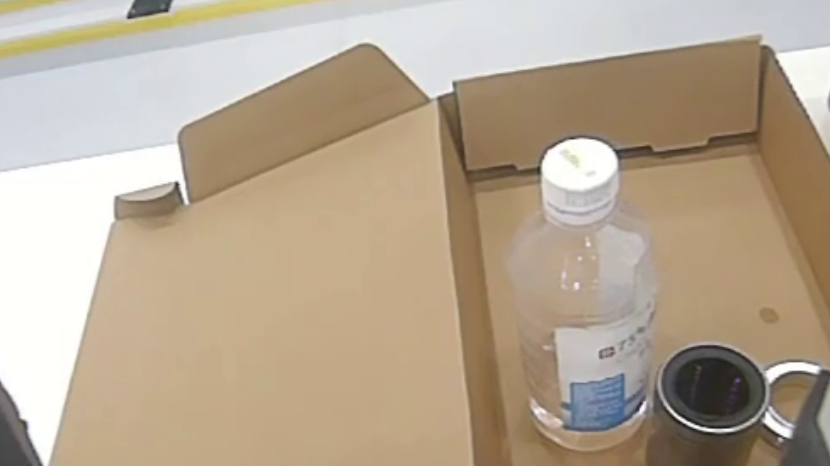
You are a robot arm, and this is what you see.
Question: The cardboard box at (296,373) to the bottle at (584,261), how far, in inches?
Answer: 7 inches

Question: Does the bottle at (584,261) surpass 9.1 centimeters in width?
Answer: no

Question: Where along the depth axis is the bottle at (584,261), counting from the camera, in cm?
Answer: 34 centimeters

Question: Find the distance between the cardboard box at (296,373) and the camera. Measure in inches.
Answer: 18 inches

